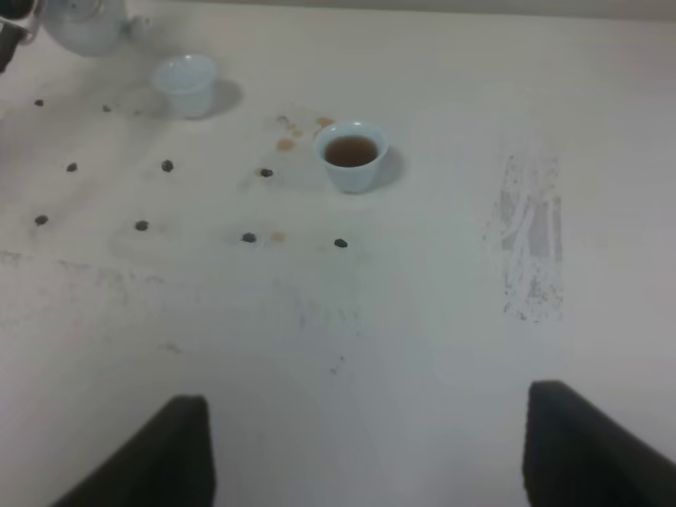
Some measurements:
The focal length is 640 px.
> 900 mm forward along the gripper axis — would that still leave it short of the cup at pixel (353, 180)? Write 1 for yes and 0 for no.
0
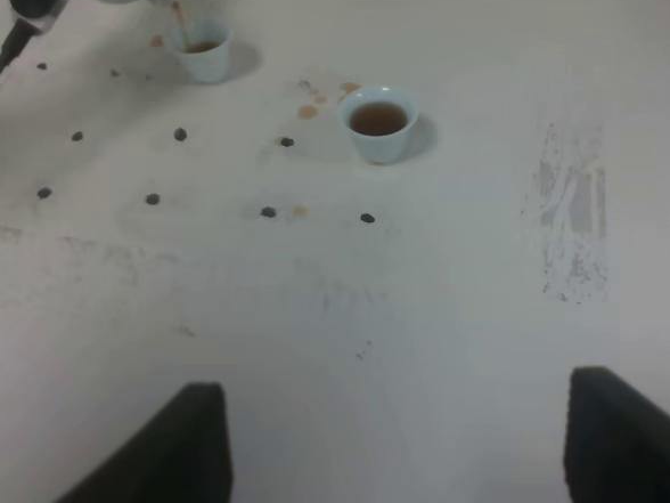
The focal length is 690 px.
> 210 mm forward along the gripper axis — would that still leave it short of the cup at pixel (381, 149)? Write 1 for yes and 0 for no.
1
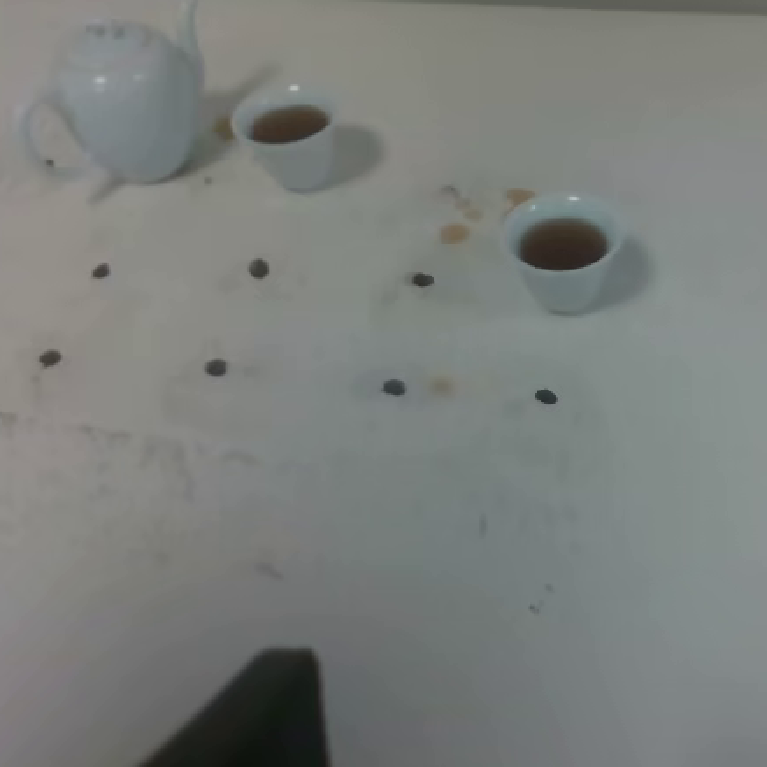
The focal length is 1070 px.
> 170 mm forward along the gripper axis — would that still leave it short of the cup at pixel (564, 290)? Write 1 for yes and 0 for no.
1
